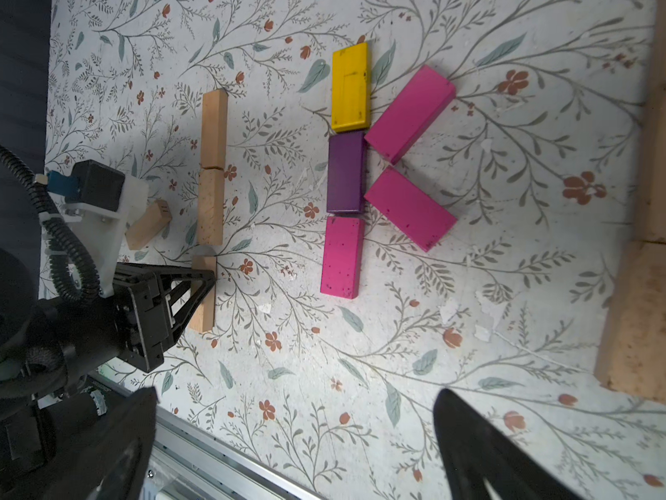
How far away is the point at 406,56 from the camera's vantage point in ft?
0.738

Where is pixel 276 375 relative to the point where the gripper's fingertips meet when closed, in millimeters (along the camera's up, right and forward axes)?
(-64, -44, 173)

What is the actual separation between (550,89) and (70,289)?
1.122ft

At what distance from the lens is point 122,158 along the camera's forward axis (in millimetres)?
360

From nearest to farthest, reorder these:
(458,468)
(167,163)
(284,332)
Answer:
(458,468)
(284,332)
(167,163)

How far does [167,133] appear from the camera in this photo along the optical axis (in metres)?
0.326

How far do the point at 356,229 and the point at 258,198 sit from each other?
11.3 cm

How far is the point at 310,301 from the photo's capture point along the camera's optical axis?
25.5 cm

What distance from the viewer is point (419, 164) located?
22.2 cm

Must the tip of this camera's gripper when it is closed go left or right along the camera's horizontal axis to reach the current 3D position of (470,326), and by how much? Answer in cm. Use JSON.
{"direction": "right", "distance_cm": 10.6}

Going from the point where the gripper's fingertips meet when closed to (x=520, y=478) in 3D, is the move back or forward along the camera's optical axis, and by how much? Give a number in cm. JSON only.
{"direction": "back", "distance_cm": 2.8}

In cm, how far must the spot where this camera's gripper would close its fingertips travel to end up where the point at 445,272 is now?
15.5

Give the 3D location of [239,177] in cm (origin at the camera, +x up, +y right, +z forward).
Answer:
(7.1, -10.0, 28.5)

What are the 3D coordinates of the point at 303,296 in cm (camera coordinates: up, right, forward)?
(-4.0, -2.9, 25.8)

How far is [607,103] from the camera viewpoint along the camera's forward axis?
18.6cm

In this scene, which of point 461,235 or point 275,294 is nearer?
point 461,235

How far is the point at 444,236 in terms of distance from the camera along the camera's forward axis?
0.709 feet

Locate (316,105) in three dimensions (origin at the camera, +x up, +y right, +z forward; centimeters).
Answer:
(12.2, -1.6, 25.2)

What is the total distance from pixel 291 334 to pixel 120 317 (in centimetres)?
14.1

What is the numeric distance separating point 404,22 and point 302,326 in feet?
0.814

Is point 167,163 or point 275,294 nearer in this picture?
point 275,294

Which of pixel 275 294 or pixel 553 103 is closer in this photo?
pixel 553 103

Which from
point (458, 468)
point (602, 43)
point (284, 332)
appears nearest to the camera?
point (458, 468)

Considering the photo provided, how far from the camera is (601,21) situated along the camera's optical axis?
0.186 meters

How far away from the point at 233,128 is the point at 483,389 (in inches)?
12.08

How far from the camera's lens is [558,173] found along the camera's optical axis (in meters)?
0.194

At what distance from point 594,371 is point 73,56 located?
733 mm
